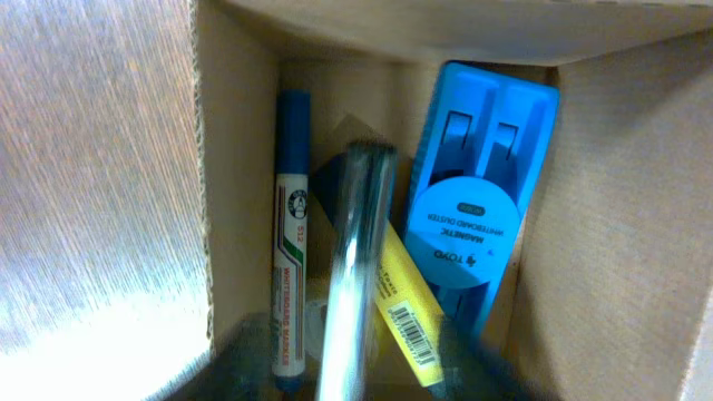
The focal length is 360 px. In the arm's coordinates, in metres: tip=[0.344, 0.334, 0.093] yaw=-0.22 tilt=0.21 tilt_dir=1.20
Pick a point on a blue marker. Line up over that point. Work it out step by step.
Blue marker: pixel (293, 101)
Where the gripper would land: (349, 267)
Gap right in the image ≈ -0.026 m
Gap up in the image ≈ 0.062 m
Image right, in the arm's axes = (cos(yaw), sin(yaw)) = (cos(-0.22), sin(-0.22)) = (0.976, -0.218)
Image up, in the arm's axes = (-sin(yaw), cos(yaw)) = (0.218, 0.976)
Move = gap right × image right + gap up × image up = -0.026 × (0.976, -0.218) + 0.062 × (0.218, 0.976) = (-0.012, 0.066) m
Goal = tip + move = (0.344, 0.334) + (-0.012, 0.066) = (0.332, 0.400) m
Distance to move = √((-0.012)² + 0.066²) = 0.067 m
Lined up to begin with (within 0.02 m)? 0.067 ≥ 0.02, so no
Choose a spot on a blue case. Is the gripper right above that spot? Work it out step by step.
Blue case: pixel (494, 110)
Where the gripper would land: (349, 267)
Gap right in the image ≈ 0.066 m
Gap up in the image ≈ 0.059 m
Image right, in the arm's axes = (cos(yaw), sin(yaw)) = (cos(-0.22), sin(-0.22)) = (0.976, -0.218)
Image up, in the arm's axes = (-sin(yaw), cos(yaw)) = (0.218, 0.976)
Move = gap right × image right + gap up × image up = 0.066 × (0.976, -0.218) + 0.059 × (0.218, 0.976) = (0.077, 0.043) m
Goal = tip + move = (0.344, 0.334) + (0.077, 0.043) = (0.421, 0.377) m
Distance to move = √(0.077² + 0.043²) = 0.088 m
Lined up (within 0.02 m)? 0.088 ≥ 0.02, so no
